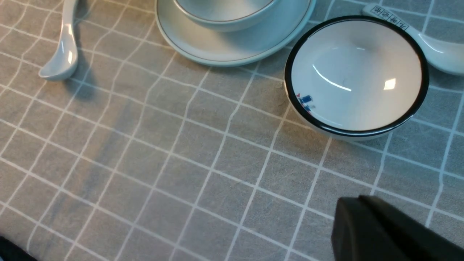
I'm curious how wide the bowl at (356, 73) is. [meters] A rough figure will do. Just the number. 0.11
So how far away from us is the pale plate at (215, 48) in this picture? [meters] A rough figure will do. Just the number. 0.36
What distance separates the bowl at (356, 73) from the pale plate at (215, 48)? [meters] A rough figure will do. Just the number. 0.15
